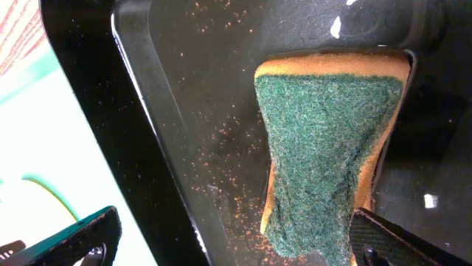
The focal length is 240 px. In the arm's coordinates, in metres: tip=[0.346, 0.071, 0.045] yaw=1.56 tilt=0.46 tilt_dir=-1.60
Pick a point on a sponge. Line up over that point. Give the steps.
Sponge: pixel (324, 148)
Spot straight below the gripper: (272, 161)
Gap right in the picture ≈ 0.027 m
Gap up in the picture ≈ 0.028 m
Picture right, in the arm's axes = (cos(yaw), sin(yaw)) = (cos(1.56), sin(1.56)) = (0.011, 1.000)
Picture up, in the arm's axes = (-sin(yaw), cos(yaw)) = (-1.000, 0.011)
Move = gap right × picture right + gap up × picture up = 0.027 × (0.011, 1.000) + 0.028 × (-1.000, 0.011) = (-0.028, 0.027) m
Target = tip + move = (0.346, 0.071) + (-0.028, 0.027) = (0.318, 0.098) m
Distance to move = √((-0.028)² + 0.027²) = 0.039 m
Lined up already (within 0.02 m)? 0.039 ≥ 0.02, so no
